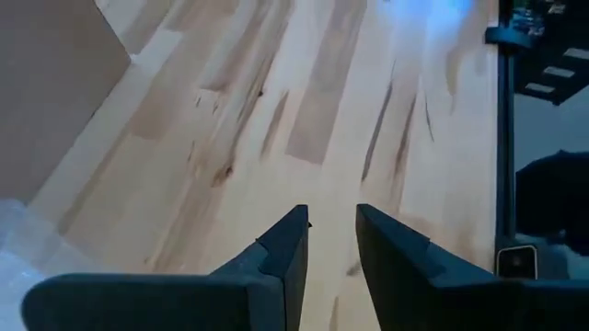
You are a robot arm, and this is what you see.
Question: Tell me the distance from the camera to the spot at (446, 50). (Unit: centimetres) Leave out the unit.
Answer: 39.4

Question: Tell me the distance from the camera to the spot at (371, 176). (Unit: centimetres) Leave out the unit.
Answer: 31.8

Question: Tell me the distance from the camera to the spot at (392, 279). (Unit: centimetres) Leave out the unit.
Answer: 7.2

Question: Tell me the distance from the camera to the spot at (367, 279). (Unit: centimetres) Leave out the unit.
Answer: 8.9

